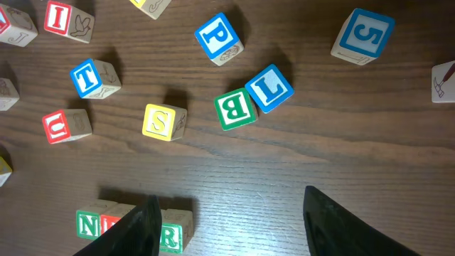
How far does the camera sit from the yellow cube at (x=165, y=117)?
21.1cm
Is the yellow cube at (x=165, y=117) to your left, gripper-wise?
Yes
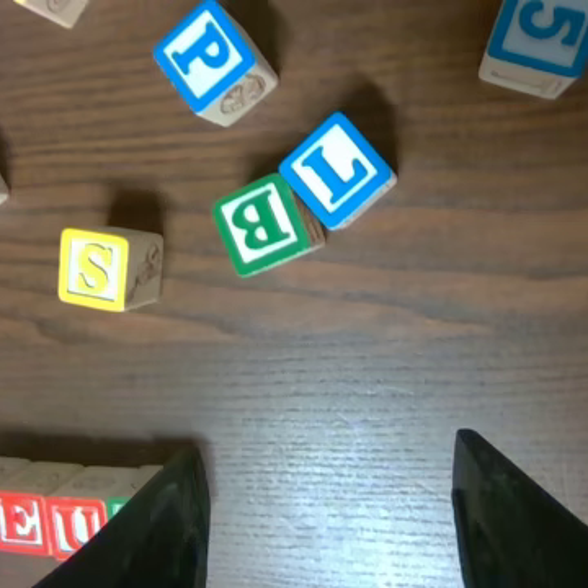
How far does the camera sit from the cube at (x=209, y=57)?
18.8cm
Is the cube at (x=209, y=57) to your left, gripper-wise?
Yes
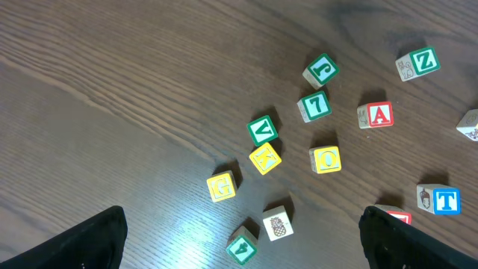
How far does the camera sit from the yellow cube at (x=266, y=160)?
29.9cm
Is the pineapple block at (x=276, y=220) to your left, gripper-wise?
No
